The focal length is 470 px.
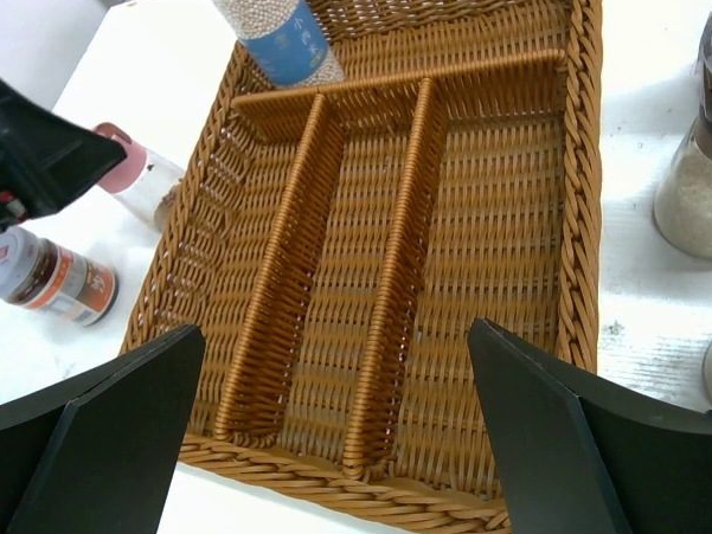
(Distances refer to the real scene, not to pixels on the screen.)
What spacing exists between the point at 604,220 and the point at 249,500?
29.1 centimetres

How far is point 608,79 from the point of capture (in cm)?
32.6

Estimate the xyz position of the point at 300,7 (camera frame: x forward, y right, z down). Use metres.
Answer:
(0.345, -0.042, -0.193)

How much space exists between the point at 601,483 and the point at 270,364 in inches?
9.95

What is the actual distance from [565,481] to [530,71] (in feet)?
0.893

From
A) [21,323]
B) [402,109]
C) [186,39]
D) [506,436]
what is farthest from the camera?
[186,39]

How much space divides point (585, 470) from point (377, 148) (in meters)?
0.325

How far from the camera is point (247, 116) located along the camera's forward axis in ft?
1.312

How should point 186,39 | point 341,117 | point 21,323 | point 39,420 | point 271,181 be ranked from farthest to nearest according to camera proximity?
point 186,39, point 21,323, point 271,181, point 341,117, point 39,420

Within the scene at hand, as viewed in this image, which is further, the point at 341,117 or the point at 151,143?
the point at 151,143

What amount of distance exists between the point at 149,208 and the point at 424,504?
320mm

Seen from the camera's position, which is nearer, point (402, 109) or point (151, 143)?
point (402, 109)

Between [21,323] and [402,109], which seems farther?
[21,323]

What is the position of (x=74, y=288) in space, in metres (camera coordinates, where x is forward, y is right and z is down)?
(0.401, -0.247, 0.019)

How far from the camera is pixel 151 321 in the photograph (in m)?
0.332

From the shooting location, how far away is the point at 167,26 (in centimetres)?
61.9

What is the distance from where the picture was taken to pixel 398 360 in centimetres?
28.2

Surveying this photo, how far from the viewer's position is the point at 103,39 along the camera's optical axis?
684mm

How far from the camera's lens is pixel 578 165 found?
24.6 cm

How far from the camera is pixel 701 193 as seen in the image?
8.58 inches

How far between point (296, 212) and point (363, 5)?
0.213m

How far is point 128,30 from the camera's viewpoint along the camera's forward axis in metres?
0.664

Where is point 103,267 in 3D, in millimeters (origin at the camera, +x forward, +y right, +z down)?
(442, -242, 0)
